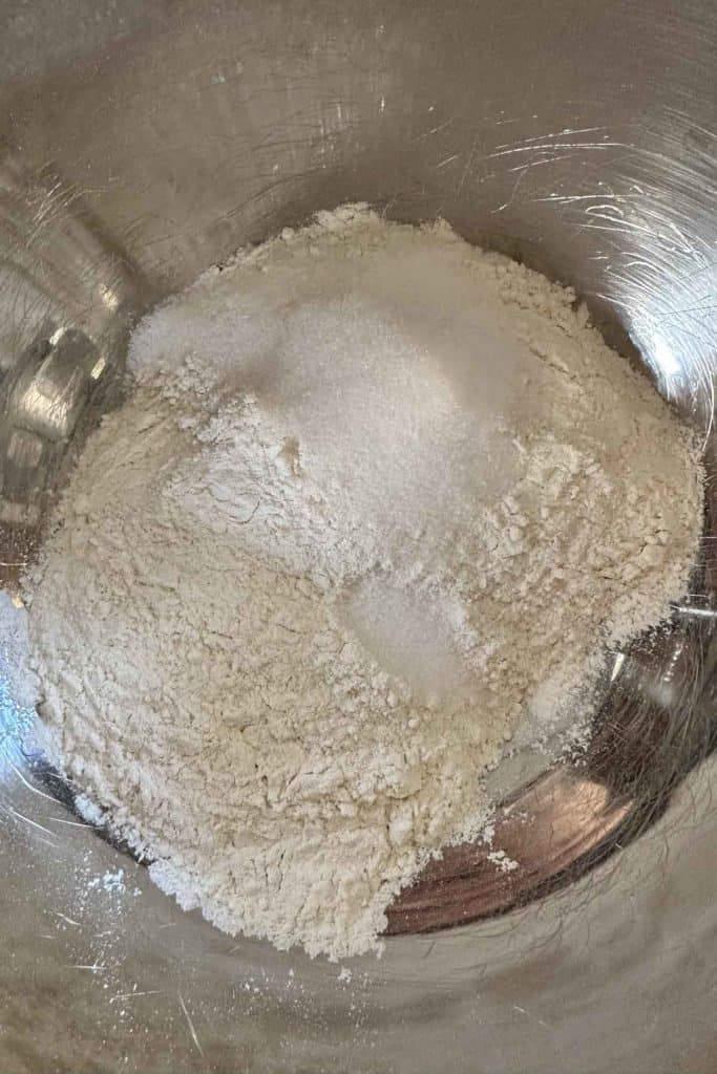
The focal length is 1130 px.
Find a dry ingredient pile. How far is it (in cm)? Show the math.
Location: (349, 565)
Edges: (154, 877), (526, 270)
Span in the image = √((526 − 154)² + (877 − 270)²) = 712 px
Actual span ≈ 16.0 cm
Depth = focal length × actual span ÷ span in the image = 1130 × 16.0 ÷ 712 = 25.4 cm
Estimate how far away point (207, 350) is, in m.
0.269
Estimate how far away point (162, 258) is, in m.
0.290
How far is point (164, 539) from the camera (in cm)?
25.5
